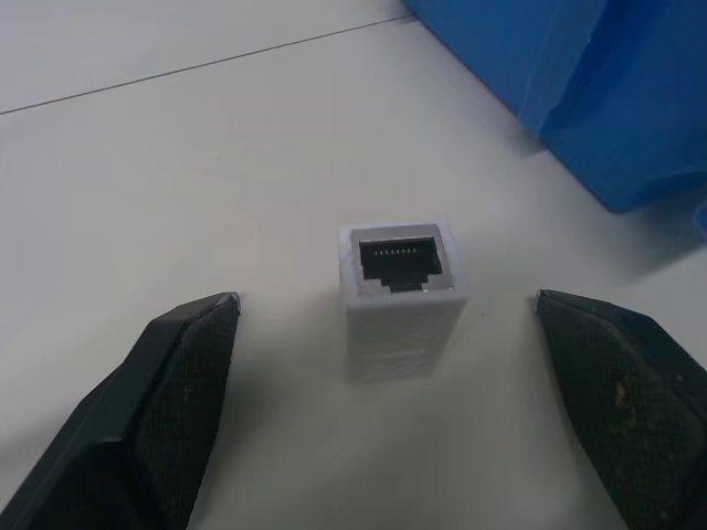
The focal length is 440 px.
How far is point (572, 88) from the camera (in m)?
0.11
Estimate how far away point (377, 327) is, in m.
0.08
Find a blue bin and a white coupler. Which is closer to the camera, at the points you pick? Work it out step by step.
Blue bin: pixel (573, 88), depth ≈ 11.1 cm
White coupler: pixel (399, 297), depth ≈ 7.5 cm
Comparison: 7.5 < 11.1
Closer to the camera: white coupler
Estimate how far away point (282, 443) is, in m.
0.09
